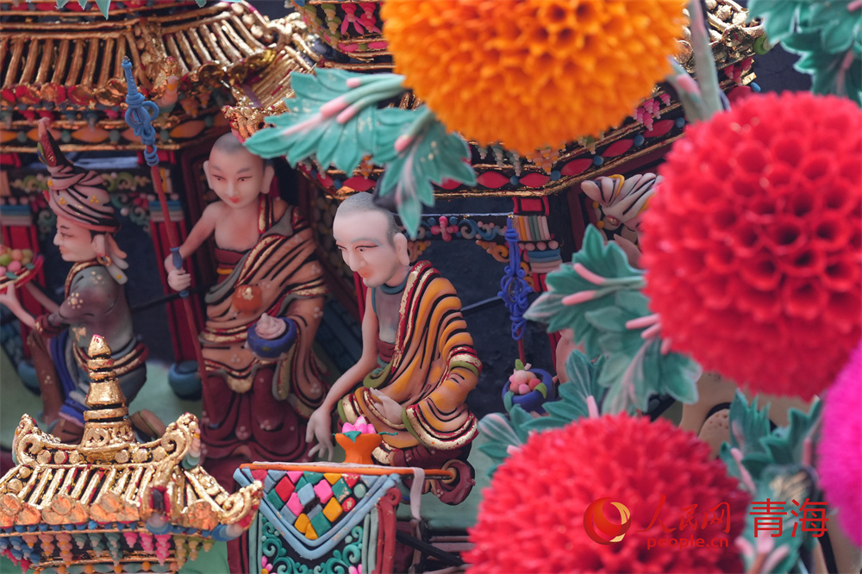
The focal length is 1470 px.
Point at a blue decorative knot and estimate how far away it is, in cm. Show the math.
Pixel: (140, 115)
Edge pixels: (124, 58), (154, 165)
Size in pixels = √((154 − 124)² + (165 − 58)²) = 111 px
True size ≈ 10.8 cm
Distance from the camera = focal length × true size ÷ size in pixels = 1470 × 10.8 ÷ 111 = 143.0 cm
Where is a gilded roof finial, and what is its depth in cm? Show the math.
Pixel: (104, 408)
Edge pixels: (99, 335), (107, 460)
Size in pixels = √((107 − 99)² + (460 − 335)²) = 125 px
True size ≈ 10.5 cm
Distance from the camera = focal length × true size ÷ size in pixels = 1470 × 10.5 ÷ 125 = 123.5 cm
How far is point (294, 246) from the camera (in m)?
1.62
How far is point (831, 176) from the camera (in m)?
0.82
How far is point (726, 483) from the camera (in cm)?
89.7
